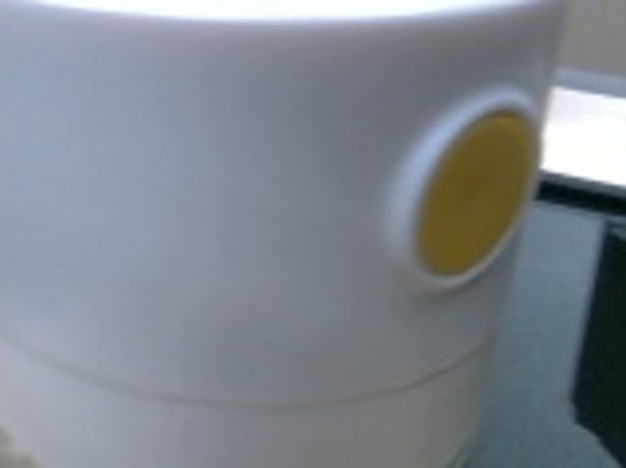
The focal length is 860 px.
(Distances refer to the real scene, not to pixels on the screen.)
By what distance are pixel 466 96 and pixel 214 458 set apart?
0.135ft

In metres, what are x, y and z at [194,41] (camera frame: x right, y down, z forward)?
(-0.009, -0.014, 0.063)

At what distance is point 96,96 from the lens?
0.067 m

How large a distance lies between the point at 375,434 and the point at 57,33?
0.165 ft

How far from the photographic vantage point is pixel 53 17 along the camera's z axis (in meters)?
0.065

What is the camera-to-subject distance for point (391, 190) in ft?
0.243

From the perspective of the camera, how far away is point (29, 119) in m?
0.070

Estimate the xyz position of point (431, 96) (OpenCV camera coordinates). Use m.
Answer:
(0.009, -0.011, 0.071)

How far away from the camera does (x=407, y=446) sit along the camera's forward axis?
9.3cm

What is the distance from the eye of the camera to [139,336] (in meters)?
0.078

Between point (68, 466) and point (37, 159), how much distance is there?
1.39 inches

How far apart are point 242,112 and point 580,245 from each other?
0.267 metres

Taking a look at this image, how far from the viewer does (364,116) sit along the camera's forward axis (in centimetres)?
6.9

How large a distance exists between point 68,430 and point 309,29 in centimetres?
4.8

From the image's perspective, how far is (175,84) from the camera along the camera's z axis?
6.5cm

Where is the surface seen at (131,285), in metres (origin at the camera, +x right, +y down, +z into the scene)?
(-0.016, 0.005, 0.075)

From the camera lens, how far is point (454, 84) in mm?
71
